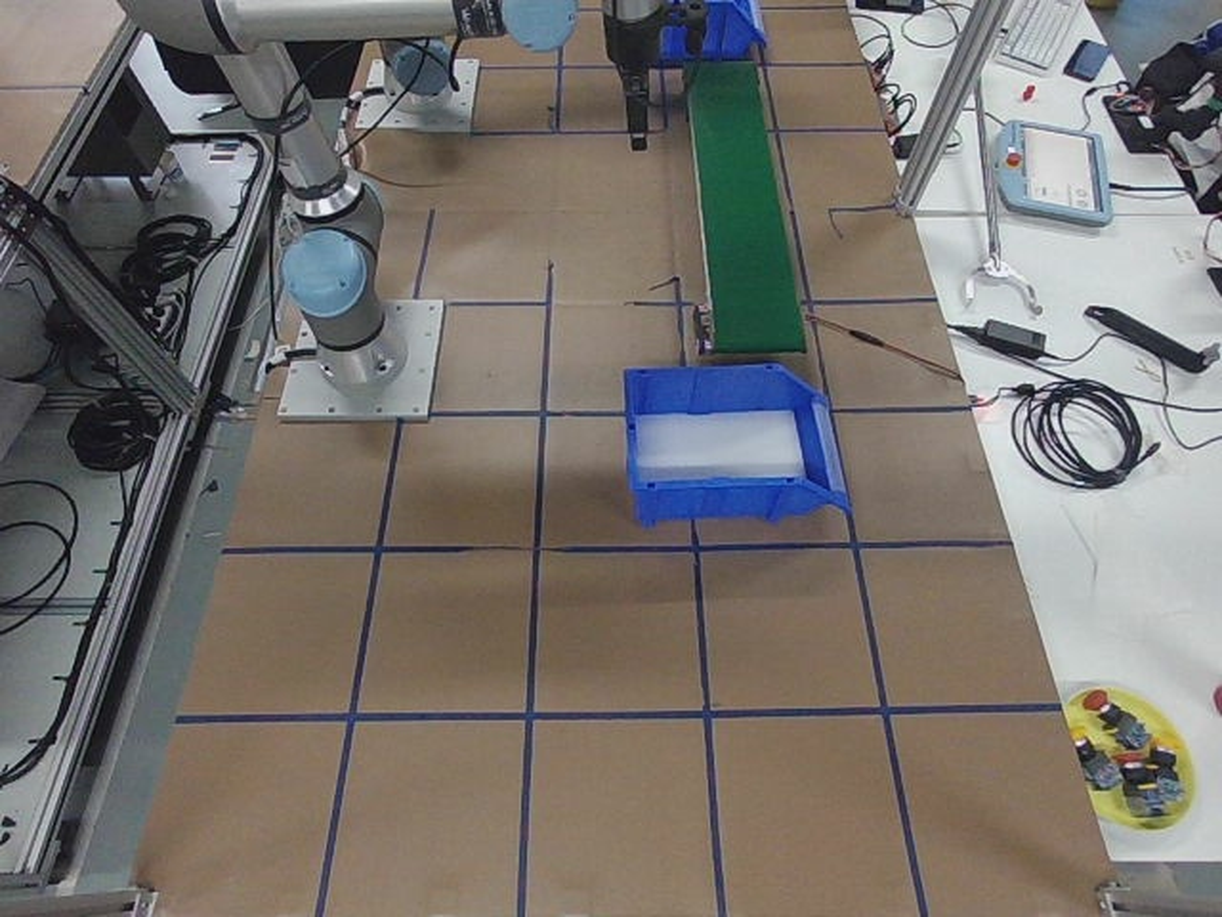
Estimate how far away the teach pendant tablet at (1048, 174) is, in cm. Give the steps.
Edges: (991, 169), (1106, 178)
Actual size ≈ 24.3 cm
Apparent size = √((1106 - 991)² + (178 - 169)²) = 115 px
Focal length ≈ 700 px
Distance = focal length · actual size / apparent size = 700 · 24.3 / 115 = 147.9 cm
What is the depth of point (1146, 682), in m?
1.031
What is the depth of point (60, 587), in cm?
171.2
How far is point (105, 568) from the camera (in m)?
1.745
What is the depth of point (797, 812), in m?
0.885
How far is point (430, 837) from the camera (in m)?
0.876
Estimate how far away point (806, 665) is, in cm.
97.5
